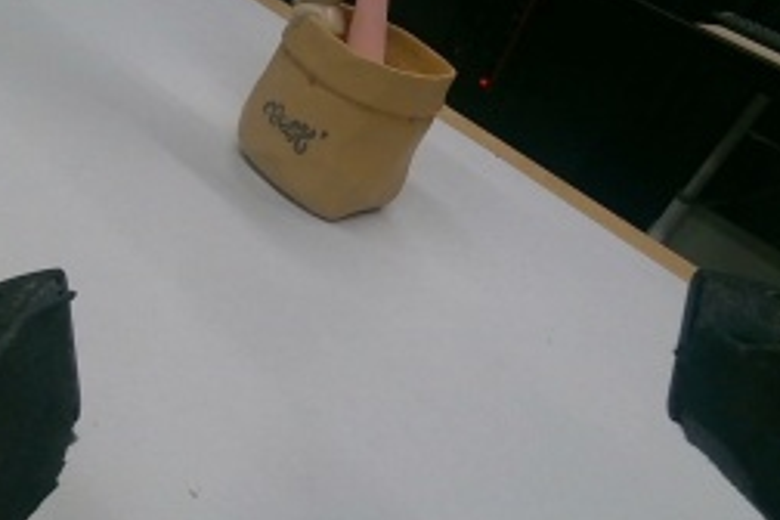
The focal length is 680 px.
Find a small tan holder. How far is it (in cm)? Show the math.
Location: (338, 109)
Edges: (264, 74), (413, 149)
Apparent size = √((413 - 264)² + (149 - 74)²) = 167 px
Physical size ≈ 7.6 cm
Distance = focal length · physical size / apparent size = 680 · 7.6 / 167 = 30.9 cm
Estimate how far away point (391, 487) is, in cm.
19.8
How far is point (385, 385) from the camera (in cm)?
23.4
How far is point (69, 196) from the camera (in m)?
0.258
